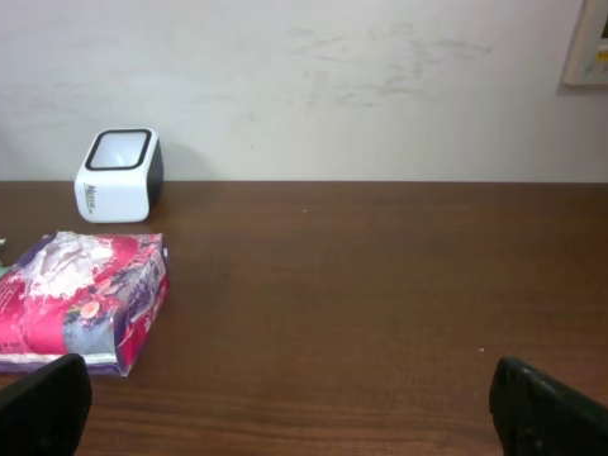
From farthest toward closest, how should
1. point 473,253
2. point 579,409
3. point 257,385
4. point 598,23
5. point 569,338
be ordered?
1. point 598,23
2. point 473,253
3. point 569,338
4. point 257,385
5. point 579,409

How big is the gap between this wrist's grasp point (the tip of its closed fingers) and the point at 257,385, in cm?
22.3

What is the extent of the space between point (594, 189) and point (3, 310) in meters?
0.717

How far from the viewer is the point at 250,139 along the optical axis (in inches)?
23.84

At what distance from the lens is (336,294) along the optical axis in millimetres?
392

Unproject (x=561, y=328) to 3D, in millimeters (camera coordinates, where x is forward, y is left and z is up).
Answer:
(353, -217, -85)

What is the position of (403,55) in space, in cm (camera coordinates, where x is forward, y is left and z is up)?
(54.3, -13.0, 22.7)

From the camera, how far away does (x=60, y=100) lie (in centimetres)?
57.9

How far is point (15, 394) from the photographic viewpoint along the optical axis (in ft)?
0.229

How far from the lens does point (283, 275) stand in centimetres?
41.8

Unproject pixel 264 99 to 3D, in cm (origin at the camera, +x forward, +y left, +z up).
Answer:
(57.5, 5.7, 18.1)

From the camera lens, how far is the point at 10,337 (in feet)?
0.899

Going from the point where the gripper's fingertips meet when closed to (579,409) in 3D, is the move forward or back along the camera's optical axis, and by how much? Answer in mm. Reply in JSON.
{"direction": "back", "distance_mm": 25}

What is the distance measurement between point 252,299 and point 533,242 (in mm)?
324

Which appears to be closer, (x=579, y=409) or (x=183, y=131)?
(x=579, y=409)

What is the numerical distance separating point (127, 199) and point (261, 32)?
0.907 feet

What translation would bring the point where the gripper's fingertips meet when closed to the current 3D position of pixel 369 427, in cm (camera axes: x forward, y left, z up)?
(17.7, -4.7, -9.7)

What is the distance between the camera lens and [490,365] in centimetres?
31.8

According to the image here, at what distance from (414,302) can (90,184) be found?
1.304ft

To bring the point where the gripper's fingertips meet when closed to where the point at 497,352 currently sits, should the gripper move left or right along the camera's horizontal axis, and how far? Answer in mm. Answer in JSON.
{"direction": "right", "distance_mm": 156}

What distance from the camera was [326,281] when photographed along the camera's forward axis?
1.344ft

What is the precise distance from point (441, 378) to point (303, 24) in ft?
1.461

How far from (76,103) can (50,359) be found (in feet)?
1.430

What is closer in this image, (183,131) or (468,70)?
(468,70)

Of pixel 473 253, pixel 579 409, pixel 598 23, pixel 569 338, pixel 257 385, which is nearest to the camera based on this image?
pixel 579 409

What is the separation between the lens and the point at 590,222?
515mm

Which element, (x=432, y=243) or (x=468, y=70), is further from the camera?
(x=468, y=70)
